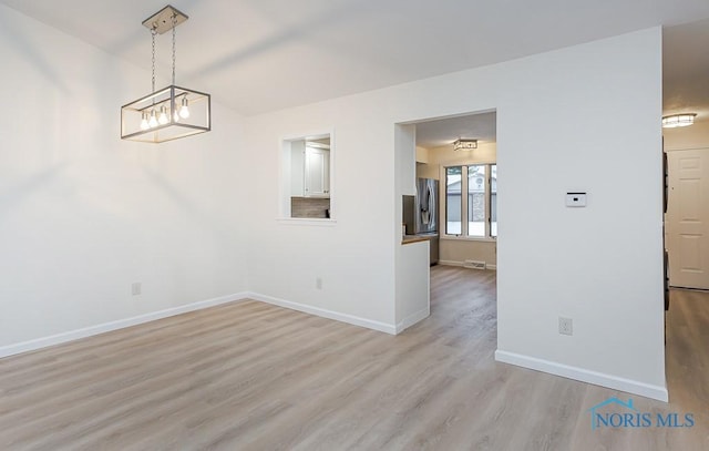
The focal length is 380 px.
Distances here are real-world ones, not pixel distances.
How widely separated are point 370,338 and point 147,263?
259 centimetres

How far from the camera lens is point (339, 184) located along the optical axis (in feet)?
13.7

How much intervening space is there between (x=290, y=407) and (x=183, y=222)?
9.62ft

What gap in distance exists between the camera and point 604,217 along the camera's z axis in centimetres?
265

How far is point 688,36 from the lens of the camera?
260 centimetres

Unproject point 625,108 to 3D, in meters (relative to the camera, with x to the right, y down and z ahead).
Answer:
(1.81, -0.78, 2.57)

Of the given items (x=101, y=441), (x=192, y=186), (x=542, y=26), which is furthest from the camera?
(x=192, y=186)

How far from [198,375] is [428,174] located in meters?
6.31

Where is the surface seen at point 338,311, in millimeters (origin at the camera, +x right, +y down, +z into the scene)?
(-178, 958, 4258)

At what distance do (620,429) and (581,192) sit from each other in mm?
1501

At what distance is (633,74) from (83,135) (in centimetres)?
461

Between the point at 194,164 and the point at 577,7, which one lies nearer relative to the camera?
the point at 577,7

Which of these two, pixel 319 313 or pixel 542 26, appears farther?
pixel 319 313

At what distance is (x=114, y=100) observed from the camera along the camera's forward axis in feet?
12.9

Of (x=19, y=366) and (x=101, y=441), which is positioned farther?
(x=19, y=366)

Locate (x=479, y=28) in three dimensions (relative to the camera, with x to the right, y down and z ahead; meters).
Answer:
(0.88, -1.39, 2.71)

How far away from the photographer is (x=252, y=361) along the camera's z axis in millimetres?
3152

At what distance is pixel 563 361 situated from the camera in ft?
9.27

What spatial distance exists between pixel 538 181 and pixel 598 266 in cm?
73

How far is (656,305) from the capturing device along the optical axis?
2.49 meters

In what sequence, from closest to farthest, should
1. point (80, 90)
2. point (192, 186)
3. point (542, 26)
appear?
1. point (542, 26)
2. point (80, 90)
3. point (192, 186)

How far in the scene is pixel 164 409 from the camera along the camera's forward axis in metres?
2.41

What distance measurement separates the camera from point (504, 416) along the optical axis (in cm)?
231
